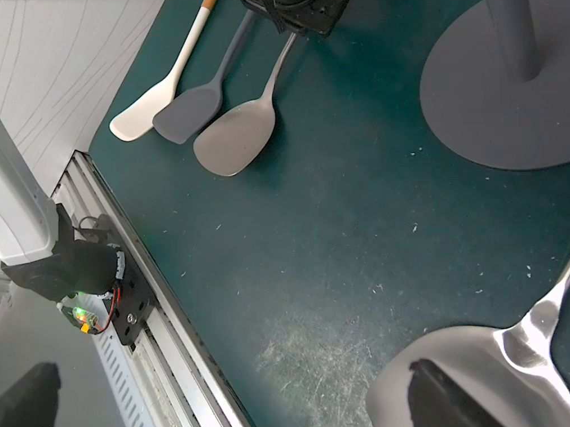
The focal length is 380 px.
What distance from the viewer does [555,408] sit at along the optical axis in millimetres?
251

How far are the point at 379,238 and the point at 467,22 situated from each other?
0.181 metres

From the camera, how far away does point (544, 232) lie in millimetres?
273

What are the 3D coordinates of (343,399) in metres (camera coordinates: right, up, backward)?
(0.041, -0.130, -0.318)

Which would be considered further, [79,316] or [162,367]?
[79,316]

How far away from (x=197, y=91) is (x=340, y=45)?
20.5 cm

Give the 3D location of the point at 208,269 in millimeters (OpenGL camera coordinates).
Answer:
(-87, -57, -427)

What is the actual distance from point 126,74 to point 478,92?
1.998 feet

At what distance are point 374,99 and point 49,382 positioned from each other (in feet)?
1.097

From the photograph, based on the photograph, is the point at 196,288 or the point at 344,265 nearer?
the point at 344,265

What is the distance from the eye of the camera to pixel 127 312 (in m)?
0.467

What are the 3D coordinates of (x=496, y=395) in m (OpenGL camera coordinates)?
(0.122, -0.098, -0.261)

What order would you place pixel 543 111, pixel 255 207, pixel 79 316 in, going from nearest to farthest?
pixel 543 111 < pixel 255 207 < pixel 79 316

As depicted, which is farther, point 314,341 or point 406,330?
point 314,341

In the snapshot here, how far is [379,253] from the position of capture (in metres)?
0.327

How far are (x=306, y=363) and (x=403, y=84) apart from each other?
0.240 meters

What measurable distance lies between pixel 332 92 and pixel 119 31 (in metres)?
0.471

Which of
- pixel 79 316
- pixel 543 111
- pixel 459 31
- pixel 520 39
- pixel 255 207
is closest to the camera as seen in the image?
pixel 520 39

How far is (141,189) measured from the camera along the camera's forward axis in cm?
53.9

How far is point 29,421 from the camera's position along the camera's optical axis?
0.080 metres

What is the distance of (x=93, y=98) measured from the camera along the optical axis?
2.171ft

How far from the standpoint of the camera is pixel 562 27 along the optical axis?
289 mm

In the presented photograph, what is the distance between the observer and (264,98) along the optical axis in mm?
430
